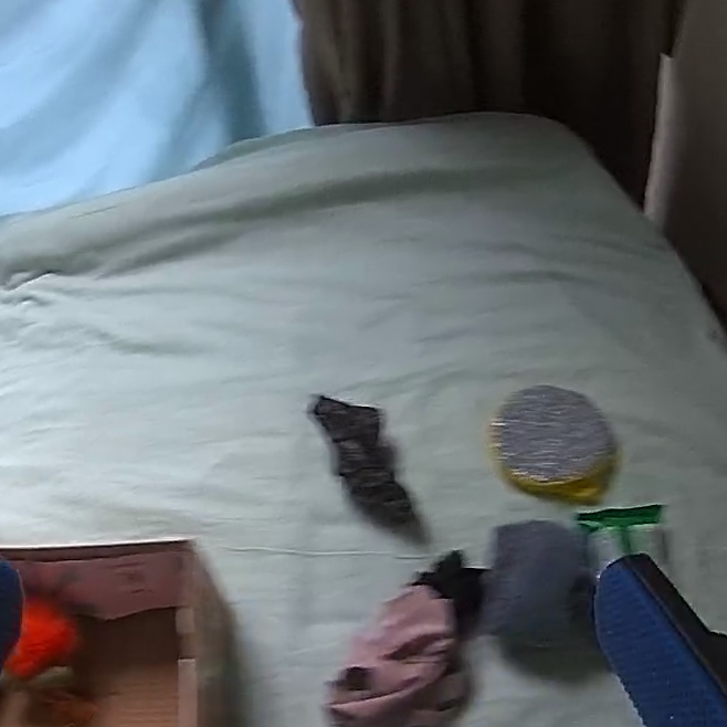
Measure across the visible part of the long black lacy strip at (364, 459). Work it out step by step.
Real size ≈ 11.9 cm
Edge pixels: (339, 399), (395, 534)
Size in pixels = √((395 - 339)² + (534 - 399)²) = 146 px
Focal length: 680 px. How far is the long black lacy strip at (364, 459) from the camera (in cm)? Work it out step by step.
Depth = focal length · real size / size in pixels = 680 · 11.9 / 146 = 55.4 cm
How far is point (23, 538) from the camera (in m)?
0.577
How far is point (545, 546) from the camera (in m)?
0.425
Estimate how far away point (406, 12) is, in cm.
78.4
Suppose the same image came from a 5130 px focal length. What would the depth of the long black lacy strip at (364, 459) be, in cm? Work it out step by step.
Depth = focal length · real size / size in pixels = 5130 · 11.9 / 146 = 418.1 cm
